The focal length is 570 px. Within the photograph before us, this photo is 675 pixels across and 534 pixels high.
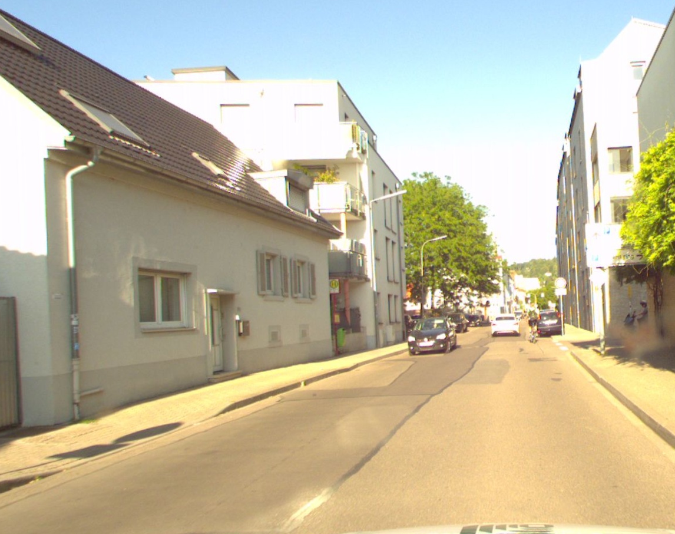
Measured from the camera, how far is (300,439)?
26.5ft

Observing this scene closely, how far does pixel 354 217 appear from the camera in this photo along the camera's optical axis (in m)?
27.1

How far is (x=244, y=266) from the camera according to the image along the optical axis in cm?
1694

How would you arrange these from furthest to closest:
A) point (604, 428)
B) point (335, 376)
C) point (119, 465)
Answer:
point (335, 376) → point (119, 465) → point (604, 428)

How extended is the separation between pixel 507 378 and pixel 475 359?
5.24 m

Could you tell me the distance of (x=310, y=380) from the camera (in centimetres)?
1548

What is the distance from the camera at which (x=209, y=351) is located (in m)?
15.0

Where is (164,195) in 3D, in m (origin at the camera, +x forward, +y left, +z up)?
(13.85, 3.44, 1.44)

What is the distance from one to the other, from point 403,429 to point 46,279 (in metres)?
6.47

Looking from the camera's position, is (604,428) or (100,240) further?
(100,240)

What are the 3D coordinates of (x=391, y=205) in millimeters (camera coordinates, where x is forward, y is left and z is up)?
(35079, -3448, 3580)

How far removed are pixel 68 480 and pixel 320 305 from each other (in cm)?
1443

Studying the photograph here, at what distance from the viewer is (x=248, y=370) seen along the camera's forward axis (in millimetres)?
16607

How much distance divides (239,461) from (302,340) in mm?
12799

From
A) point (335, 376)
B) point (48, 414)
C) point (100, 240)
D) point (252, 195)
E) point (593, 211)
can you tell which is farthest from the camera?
point (593, 211)

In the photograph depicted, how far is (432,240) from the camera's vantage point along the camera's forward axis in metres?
56.6

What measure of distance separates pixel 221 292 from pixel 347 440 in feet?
28.5

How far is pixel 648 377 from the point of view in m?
9.95

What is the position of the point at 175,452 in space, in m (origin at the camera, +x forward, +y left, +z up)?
(8.62, 2.09, -2.54)

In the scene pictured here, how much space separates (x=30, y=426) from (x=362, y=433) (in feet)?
19.3

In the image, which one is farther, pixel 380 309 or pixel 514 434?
pixel 380 309

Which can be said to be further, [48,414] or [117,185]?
[117,185]

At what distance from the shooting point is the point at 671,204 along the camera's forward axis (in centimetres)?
828
